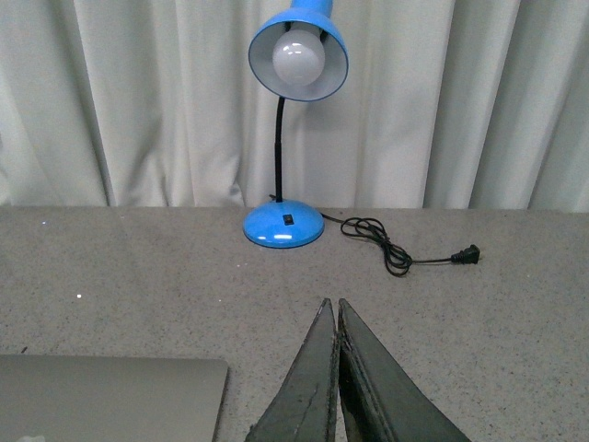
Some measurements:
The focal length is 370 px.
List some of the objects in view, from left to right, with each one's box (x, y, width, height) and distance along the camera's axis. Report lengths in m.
1. white curtain: [0, 0, 589, 212], 0.615 m
2. gray laptop: [0, 355, 227, 87], 0.351 m
3. blue desk lamp: [243, 0, 105, 249], 0.396 m

